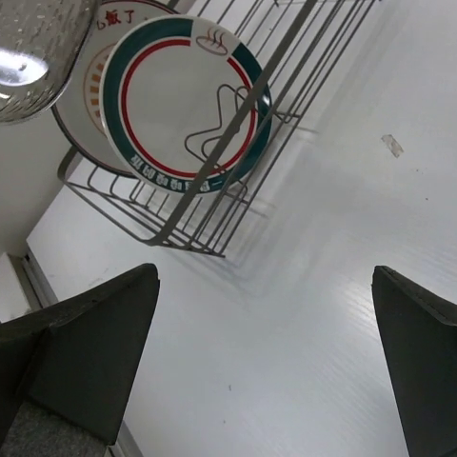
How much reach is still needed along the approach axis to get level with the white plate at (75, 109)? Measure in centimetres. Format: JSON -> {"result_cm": 26.8}
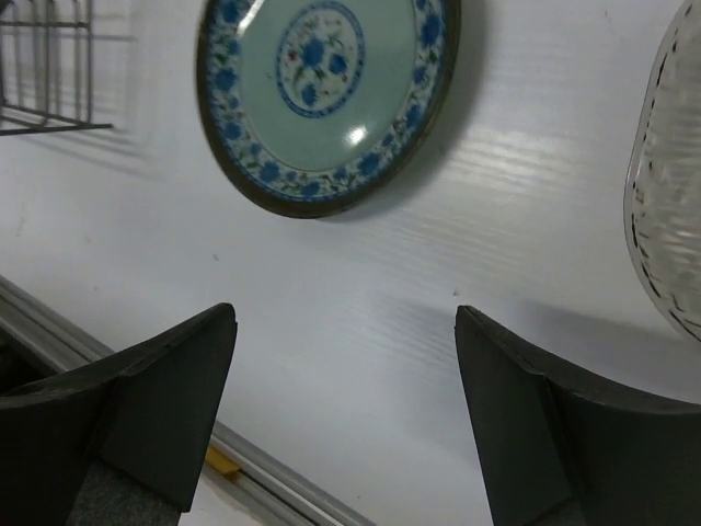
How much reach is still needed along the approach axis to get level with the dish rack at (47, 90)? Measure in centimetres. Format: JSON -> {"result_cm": 25.4}
